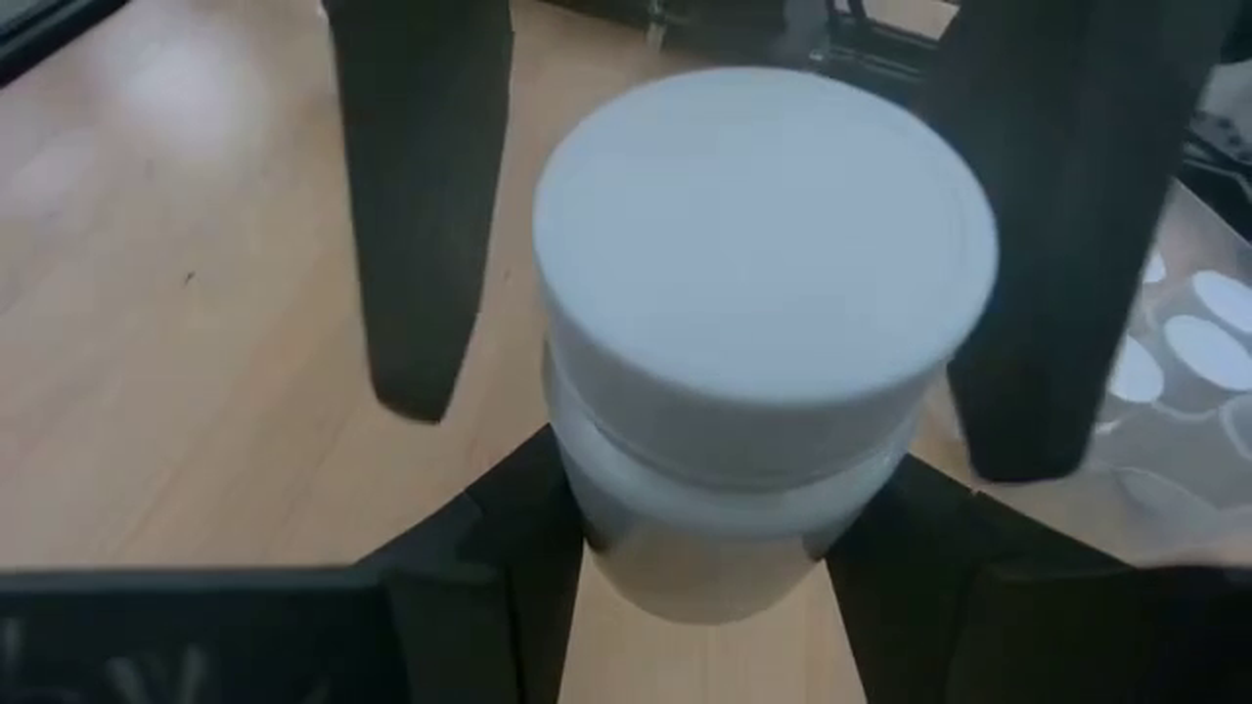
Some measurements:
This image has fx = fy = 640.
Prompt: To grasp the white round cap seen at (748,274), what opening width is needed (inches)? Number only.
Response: 1.4

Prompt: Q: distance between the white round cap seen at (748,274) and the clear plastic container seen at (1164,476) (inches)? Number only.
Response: 12.3

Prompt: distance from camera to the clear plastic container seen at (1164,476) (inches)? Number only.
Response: 10.5

